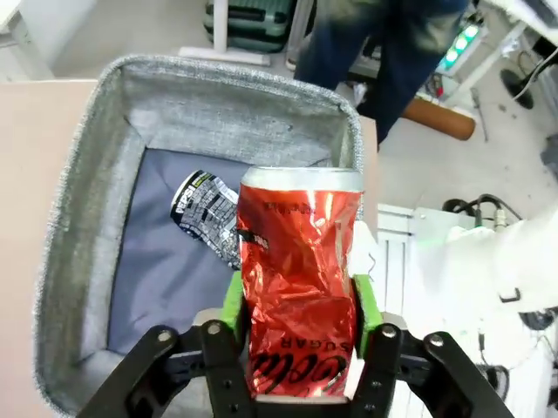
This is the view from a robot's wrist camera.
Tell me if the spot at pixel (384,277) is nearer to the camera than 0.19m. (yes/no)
no
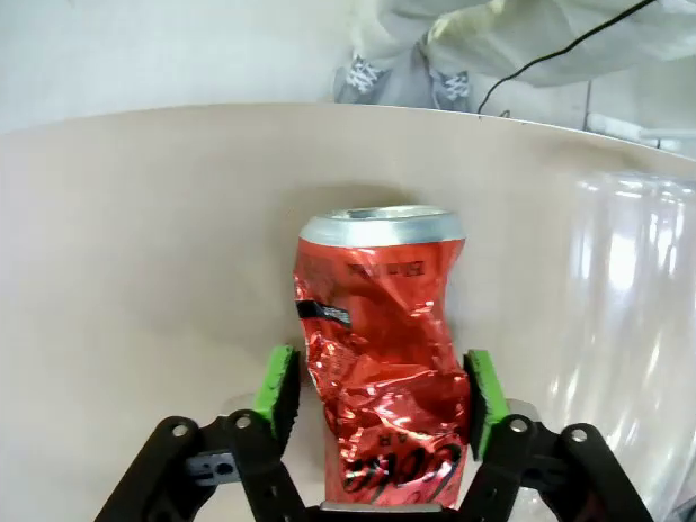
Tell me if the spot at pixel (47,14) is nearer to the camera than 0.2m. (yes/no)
no
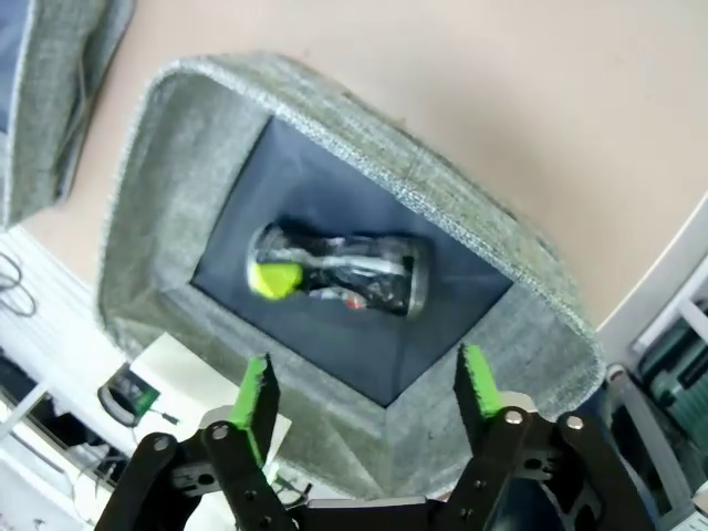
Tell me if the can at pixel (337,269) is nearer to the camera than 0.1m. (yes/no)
no
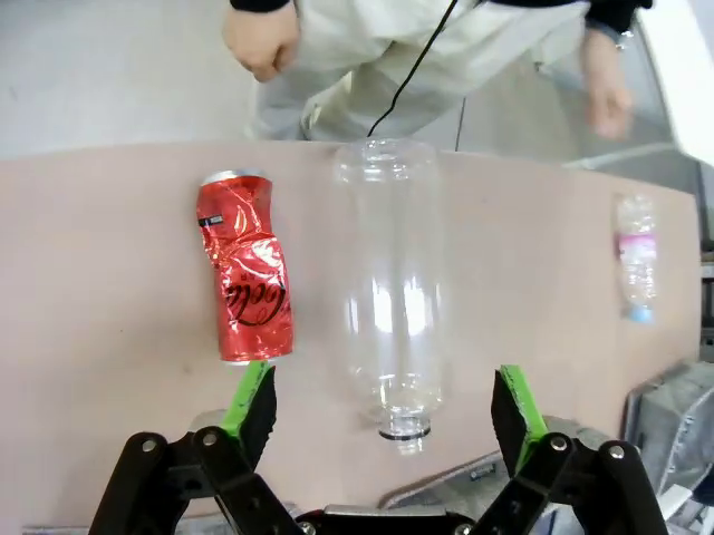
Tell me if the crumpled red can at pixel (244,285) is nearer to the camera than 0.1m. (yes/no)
no
